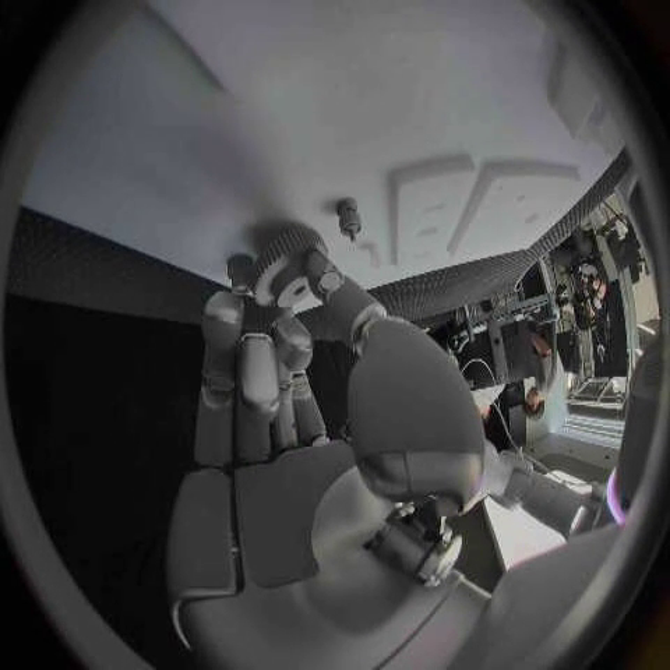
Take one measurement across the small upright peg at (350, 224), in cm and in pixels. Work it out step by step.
True size ≈ 2.2 cm
Endpoints: (344, 199), (354, 240)
Apparent size = sqrt((354 - 344)^2 + (240 - 199)^2) = 42 px
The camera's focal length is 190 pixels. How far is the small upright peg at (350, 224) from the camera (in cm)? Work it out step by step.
Distance = focal length * true size / apparent size = 190 * 2.2 / 42 = 10.0 cm
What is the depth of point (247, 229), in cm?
11.0
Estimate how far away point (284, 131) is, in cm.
6.0
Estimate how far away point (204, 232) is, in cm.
9.9
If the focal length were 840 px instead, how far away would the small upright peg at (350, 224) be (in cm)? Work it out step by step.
Distance = focal length * true size / apparent size = 840 * 2.2 / 42 = 44.0 cm
